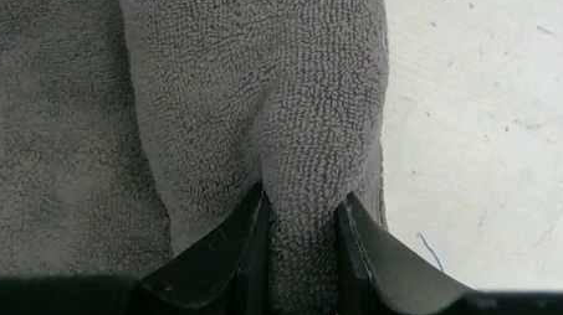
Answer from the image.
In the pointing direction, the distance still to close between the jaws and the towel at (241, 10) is forty-one millimetres.
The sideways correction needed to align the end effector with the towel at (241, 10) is eighteen millimetres to the left.
